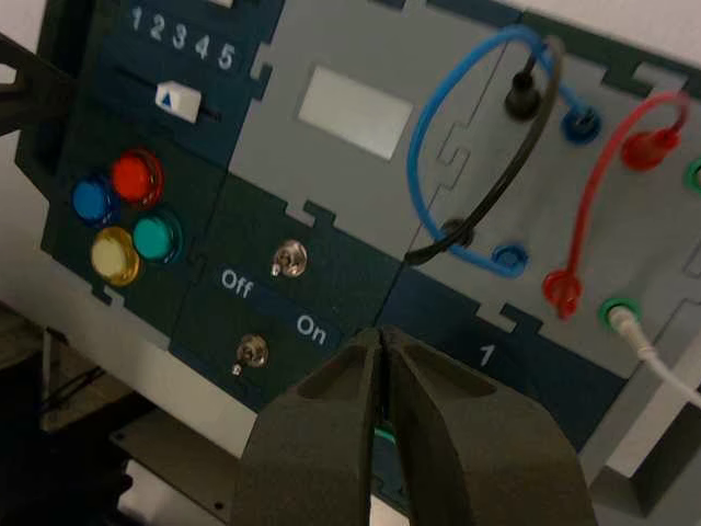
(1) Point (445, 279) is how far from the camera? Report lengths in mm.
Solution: 203 mm
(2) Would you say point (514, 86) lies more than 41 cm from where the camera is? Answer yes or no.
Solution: No
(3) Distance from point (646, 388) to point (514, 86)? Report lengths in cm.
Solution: 12.5 cm
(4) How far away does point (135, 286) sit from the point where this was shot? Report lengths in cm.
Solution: 26.9 cm
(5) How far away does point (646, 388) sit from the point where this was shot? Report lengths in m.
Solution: 0.177 m
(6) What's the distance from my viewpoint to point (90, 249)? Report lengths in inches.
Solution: 11.0 in
